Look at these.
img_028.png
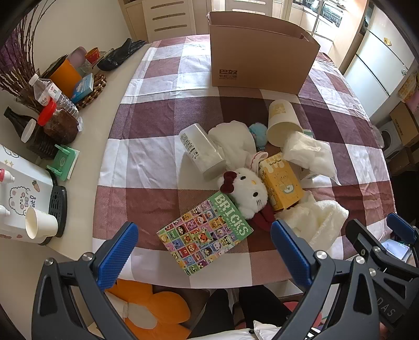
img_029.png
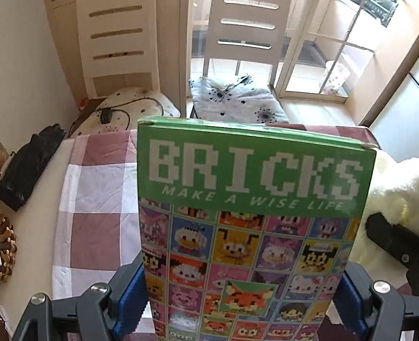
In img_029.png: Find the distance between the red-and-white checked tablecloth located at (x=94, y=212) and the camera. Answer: 37.2cm
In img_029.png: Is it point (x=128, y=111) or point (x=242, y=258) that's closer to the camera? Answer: Point (x=242, y=258)
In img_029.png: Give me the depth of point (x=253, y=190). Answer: 7.1cm
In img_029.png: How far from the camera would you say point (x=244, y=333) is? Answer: 9.0cm
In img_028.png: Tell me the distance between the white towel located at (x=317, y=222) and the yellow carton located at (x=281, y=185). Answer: 7.6cm
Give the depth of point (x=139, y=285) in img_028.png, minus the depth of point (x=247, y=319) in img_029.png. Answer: 36.1cm
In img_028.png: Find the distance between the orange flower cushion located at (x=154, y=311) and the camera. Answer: 39.6cm
